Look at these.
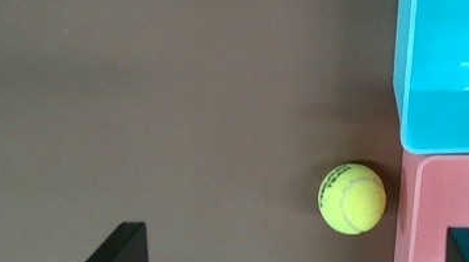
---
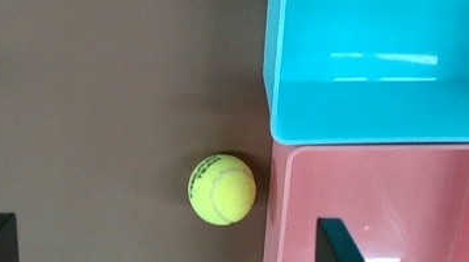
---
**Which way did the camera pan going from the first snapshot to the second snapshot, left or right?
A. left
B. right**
B

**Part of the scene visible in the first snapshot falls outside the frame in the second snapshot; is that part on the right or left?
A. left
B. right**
A

